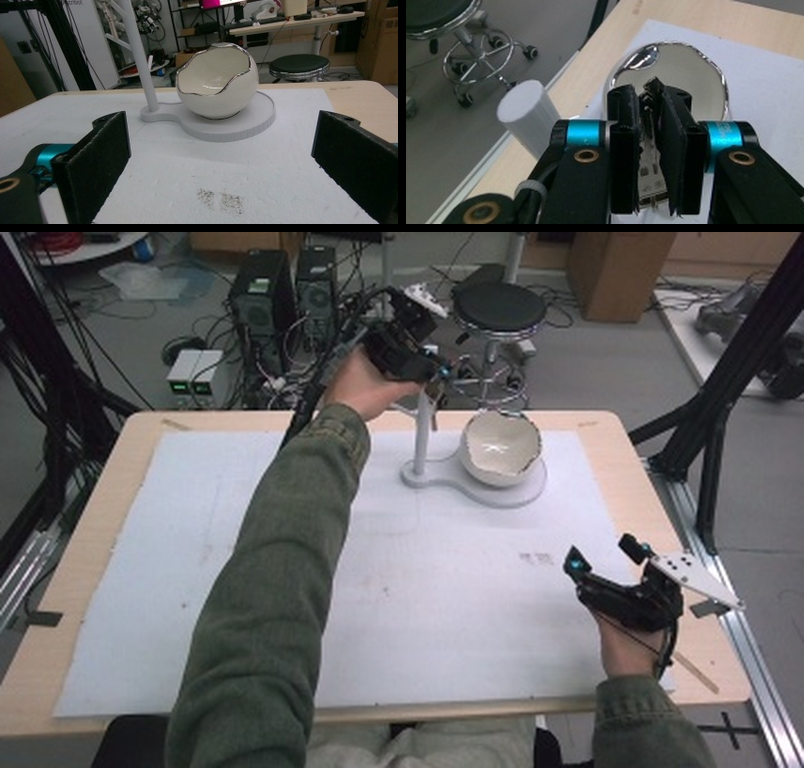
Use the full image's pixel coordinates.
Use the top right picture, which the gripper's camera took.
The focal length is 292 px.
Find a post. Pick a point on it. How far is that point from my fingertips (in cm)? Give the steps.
Where the fingertips would meet: pixel (644, 115), depth ≈ 11.4 cm
Post: pixel (527, 108), depth ≈ 10.3 cm
Ahead = object depth - fingertip depth = 10.3 - 11.4 = -1.1 cm
Right of the fingertips ≈ -4.2 cm
Down from the fingertips ≈ -0.3 cm
Distance = √(ahead² + right² + down²) = √((-1.1)² + (-4.2)² + (-0.3)²) = 4.4 cm
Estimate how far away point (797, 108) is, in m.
0.371
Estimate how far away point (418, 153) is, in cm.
119.2
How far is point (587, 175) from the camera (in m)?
0.065
